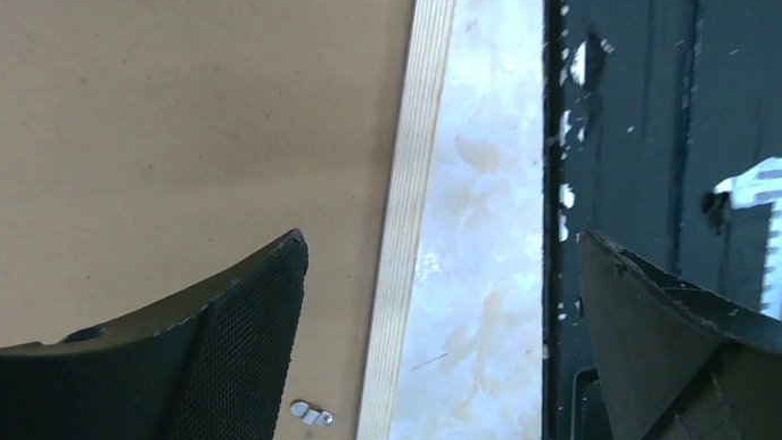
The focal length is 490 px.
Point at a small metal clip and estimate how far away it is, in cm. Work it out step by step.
Pixel: (313, 416)
Edges: (290, 406), (332, 424)
Size in pixels = √((332 - 290)² + (424 - 406)²) = 46 px
True size ≈ 2.3 cm
Distance from the camera = focal length × true size / size in pixels = 490 × 2.3 / 46 = 24.5 cm
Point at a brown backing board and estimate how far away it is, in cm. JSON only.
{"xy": [182, 37], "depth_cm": 18.0}
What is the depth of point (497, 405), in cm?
25.8
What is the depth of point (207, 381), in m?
0.086
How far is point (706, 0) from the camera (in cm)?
21.5
